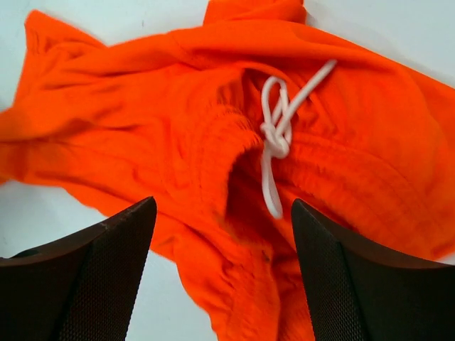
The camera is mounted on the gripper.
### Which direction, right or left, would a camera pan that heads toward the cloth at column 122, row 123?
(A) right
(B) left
B

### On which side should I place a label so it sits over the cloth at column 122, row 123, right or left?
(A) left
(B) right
A

